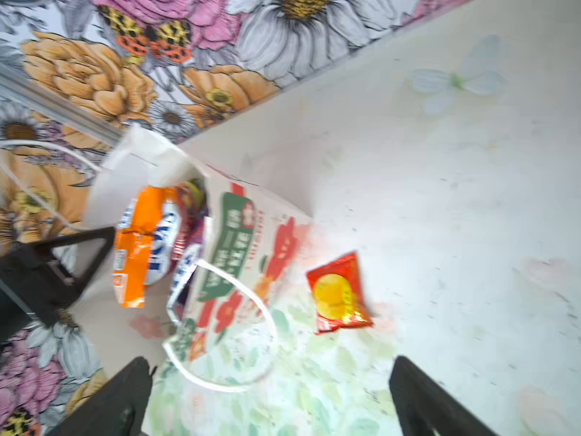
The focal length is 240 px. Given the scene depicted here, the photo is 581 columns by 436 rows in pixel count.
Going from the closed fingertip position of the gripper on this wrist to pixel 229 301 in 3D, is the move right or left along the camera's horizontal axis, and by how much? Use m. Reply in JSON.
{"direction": "left", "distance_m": 0.055}

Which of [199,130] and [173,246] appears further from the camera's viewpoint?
[199,130]

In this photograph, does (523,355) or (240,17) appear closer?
(523,355)

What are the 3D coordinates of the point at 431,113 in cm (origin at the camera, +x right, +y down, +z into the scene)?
(20.0, -13.9, 37.8)

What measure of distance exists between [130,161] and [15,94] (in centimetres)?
56.1

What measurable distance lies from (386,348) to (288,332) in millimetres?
152

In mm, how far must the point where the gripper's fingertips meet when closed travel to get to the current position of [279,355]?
349

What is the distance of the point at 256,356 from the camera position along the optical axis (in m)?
0.420

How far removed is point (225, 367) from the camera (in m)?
0.446

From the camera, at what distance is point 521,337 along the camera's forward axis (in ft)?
0.902

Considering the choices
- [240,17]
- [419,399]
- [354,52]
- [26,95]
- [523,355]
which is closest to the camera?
[419,399]

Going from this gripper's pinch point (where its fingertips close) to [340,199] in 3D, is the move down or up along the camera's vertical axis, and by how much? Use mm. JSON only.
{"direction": "up", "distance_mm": 82}

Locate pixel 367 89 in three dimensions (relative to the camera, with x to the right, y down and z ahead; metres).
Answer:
(0.128, -0.201, 0.440)

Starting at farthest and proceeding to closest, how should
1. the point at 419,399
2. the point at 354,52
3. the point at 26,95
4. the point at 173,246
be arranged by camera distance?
1. the point at 26,95
2. the point at 354,52
3. the point at 173,246
4. the point at 419,399

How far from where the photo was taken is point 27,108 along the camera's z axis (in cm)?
54.0

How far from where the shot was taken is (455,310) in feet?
1.008

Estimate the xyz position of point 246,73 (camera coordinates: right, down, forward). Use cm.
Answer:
(-9.8, -28.6, 53.0)

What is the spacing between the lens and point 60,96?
57.1 centimetres

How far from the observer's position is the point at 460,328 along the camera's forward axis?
0.300m

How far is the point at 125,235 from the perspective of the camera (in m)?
0.232

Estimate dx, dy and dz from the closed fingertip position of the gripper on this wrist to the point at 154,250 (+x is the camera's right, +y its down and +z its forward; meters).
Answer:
(-0.132, -0.023, 0.149)

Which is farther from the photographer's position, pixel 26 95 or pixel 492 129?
pixel 26 95

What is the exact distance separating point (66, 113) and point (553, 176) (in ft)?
3.065

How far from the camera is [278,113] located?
1.752ft

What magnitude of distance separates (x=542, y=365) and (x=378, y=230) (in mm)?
205

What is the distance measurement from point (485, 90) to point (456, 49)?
0.077 m

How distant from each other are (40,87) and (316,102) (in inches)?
25.50
